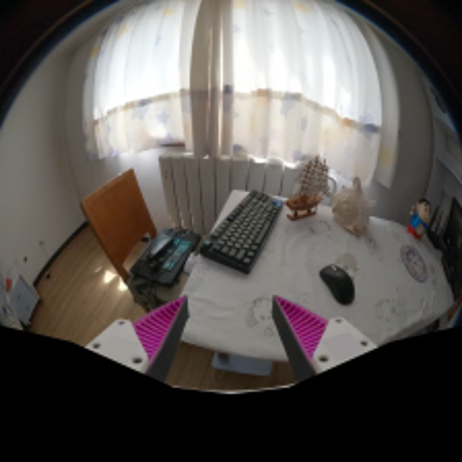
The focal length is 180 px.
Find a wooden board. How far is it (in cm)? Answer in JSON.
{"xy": [118, 215], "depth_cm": 68.8}
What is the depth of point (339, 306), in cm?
34.4
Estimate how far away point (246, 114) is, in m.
0.759
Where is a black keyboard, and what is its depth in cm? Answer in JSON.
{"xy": [242, 229], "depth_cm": 49.9}
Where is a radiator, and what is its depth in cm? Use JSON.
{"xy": [207, 190], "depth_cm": 98.8}
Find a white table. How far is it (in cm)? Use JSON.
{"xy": [248, 300], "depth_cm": 36.8}
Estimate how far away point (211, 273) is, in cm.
42.1
